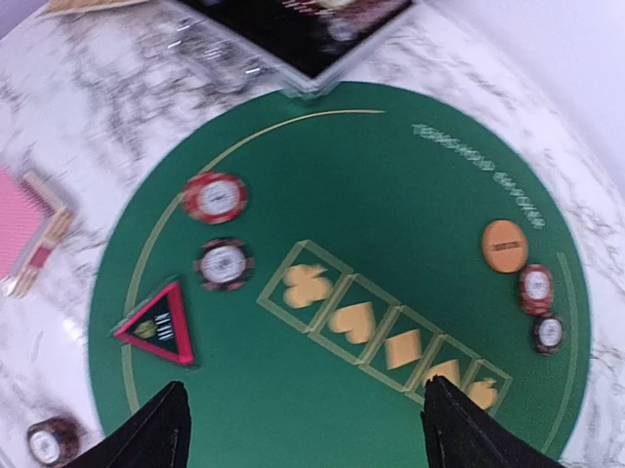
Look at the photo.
Camera-to-spot at pixel (60, 140) range? Answer: About 256 mm from the camera.
Find the real distance, not the image one, between the spot at pixel (54, 321) and the spot at pixel (346, 292). Answer: My estimate is 239 mm.
Estimate the camera's range to the spot at pixel (346, 292). Answer: The camera is 248 mm from the spot at pixel (346, 292).
How far does the camera sit from the spot at pixel (271, 343)? Answer: About 232 mm from the camera.
How far away from the viewer does the spot at pixel (54, 321) sit? Answer: That's 215 mm.
The spot at pixel (228, 335) from the spot at pixel (135, 307), distance? Answer: It's about 74 mm.
the depth at the spot at pixel (135, 307)? Answer: It's 226 mm away.
Taking 300 mm as the threshold, is the spot at pixel (148, 390) beyond it from the camera? Yes or no? Answer: No
